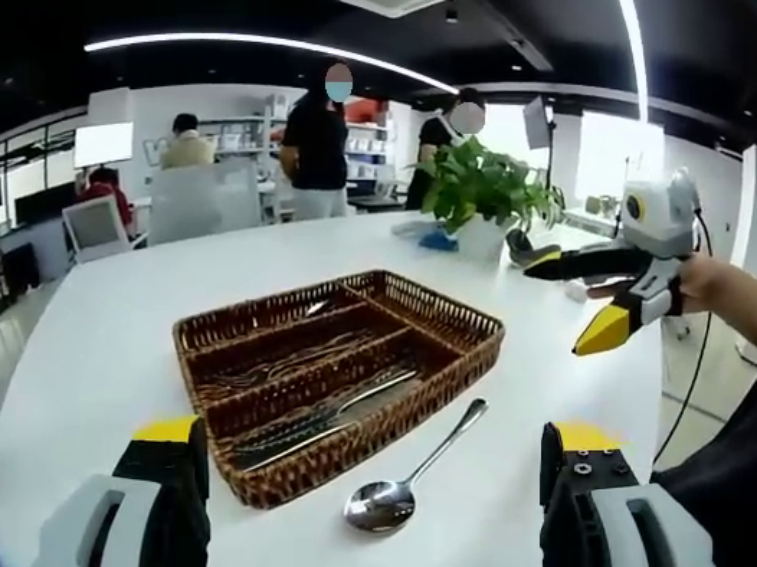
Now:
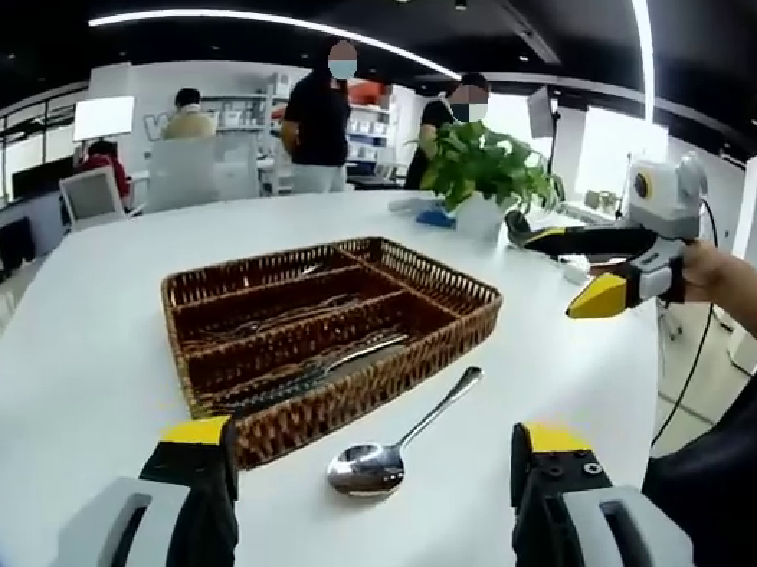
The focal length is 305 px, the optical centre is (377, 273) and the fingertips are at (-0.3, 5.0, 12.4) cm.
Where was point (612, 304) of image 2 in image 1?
[616, 335]
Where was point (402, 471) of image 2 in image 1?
[412, 506]
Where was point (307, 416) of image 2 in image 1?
[323, 459]
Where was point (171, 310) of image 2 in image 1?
[186, 357]
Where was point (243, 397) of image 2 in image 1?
[261, 440]
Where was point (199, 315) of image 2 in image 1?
[212, 361]
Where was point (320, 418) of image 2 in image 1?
[334, 459]
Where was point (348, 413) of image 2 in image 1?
[361, 453]
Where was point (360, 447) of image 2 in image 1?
[373, 485]
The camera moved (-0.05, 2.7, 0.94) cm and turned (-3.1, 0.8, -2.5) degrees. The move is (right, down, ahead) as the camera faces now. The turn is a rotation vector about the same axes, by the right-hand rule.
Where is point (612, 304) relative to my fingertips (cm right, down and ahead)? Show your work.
In image 1: (616, 335)
Lens distortion: too large to triangulate
Depth by eye ≈ 14.9 cm
Right of the camera ≈ 14.8 cm
Down from the camera ≈ 2.0 cm
Offset = (right, down, depth) − fingertips = (14.8, 2.0, 14.9) − (-0.3, 5.0, 12.4) = (15.1, -3.0, 2.5) cm
Between the fingers? no
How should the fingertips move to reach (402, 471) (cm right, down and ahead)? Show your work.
In image 1: (412, 506)
Lens distortion: too large to triangulate
Depth by eye ≈ 17.3 cm
Right of the camera ≈ 1.6 cm
Down from the camera ≈ 13.3 cm
Offset = (right, down, depth) − fingertips = (1.6, 13.3, 17.3) − (-0.3, 5.0, 12.4) = (1.9, 8.3, 4.9) cm
Between the fingers? no
